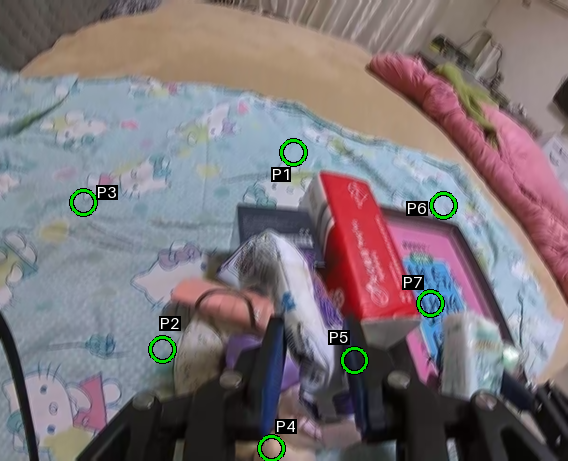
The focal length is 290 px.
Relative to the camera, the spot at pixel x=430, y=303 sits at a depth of 33.3 centimetres.
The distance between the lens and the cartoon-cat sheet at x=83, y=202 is 26.7 centimetres.
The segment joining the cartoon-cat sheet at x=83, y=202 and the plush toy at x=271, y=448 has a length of 29.9 centimetres.
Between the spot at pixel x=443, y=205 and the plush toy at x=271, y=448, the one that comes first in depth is the plush toy at x=271, y=448.
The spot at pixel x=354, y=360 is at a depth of 8.4 centimetres.
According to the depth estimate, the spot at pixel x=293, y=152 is 46.1 centimetres from the camera.
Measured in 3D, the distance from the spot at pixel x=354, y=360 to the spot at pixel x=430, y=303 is 30.4 centimetres.
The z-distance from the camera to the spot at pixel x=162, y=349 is 20.9 centimetres.
